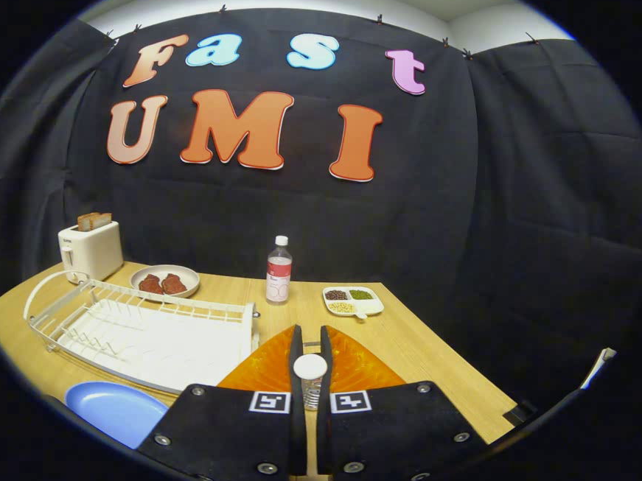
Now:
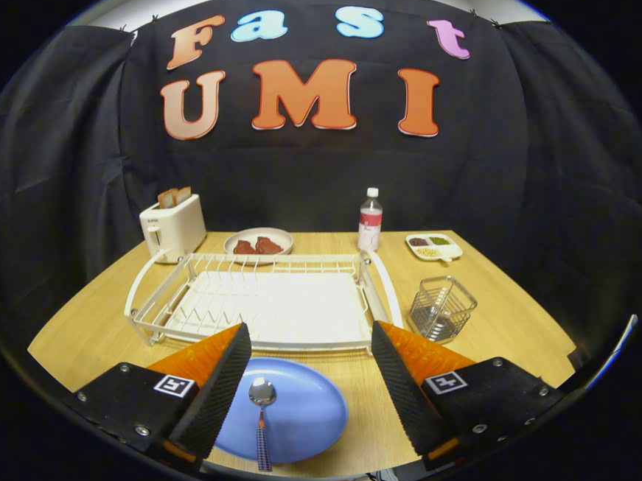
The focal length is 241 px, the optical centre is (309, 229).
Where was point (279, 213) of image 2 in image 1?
[198, 252]
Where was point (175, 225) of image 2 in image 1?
[86, 248]
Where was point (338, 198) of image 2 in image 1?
[258, 243]
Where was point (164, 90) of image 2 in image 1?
[114, 108]
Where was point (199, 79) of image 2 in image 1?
[144, 102]
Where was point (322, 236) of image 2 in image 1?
[235, 281]
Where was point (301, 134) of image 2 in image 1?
[226, 171]
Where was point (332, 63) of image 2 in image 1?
[270, 96]
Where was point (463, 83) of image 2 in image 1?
[411, 121]
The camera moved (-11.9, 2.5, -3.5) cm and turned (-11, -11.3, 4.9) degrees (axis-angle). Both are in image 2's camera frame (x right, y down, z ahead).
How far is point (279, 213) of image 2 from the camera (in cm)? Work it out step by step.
In image 1: (198, 252)
Lens distortion: too large to triangulate
Depth ≈ 85.7 cm
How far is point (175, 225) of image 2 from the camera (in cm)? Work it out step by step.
In image 1: (86, 248)
Lens distortion: too large to triangulate
Depth ≈ 53.4 cm
